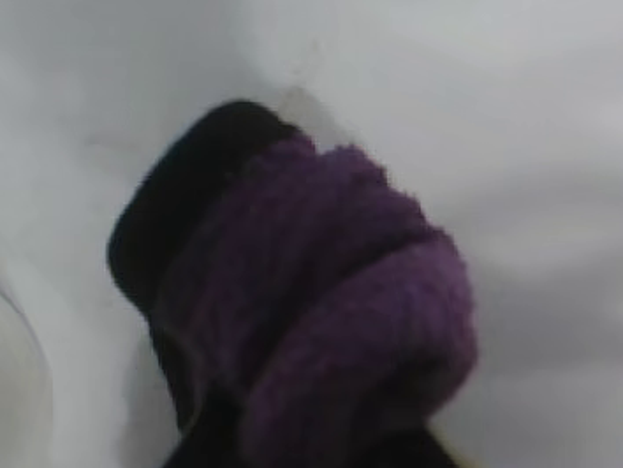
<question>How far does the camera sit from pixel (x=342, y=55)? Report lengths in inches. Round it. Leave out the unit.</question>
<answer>6</answer>
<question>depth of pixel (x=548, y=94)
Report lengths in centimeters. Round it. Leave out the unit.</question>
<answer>14</answer>
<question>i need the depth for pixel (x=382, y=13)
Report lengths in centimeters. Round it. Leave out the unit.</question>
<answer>15</answer>
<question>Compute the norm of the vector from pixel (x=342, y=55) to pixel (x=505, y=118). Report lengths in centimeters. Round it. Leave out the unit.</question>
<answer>3</answer>
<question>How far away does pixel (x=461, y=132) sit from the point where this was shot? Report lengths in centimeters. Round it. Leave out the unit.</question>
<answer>15</answer>
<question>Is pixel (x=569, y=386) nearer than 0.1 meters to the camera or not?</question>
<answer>No.</answer>
